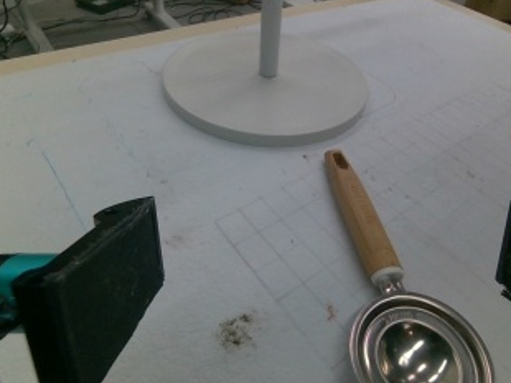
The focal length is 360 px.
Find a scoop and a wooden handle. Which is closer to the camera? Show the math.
Scoop: at (417, 350), depth ~ 19.0 cm
Wooden handle: at (365, 226), depth ~ 23.4 cm
Depths: 19.0 < 23.4
Answer: scoop
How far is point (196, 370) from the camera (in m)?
0.18
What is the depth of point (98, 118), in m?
0.31
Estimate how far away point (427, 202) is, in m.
0.28
